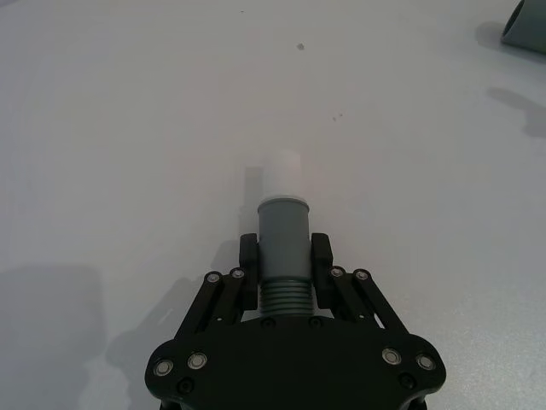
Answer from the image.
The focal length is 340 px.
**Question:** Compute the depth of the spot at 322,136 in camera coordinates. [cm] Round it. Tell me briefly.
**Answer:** I'd say 21 cm.

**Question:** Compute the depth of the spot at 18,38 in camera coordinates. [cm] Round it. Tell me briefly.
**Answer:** I'd say 23 cm.

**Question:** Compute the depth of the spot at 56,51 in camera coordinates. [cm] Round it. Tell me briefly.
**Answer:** I'd say 23 cm.

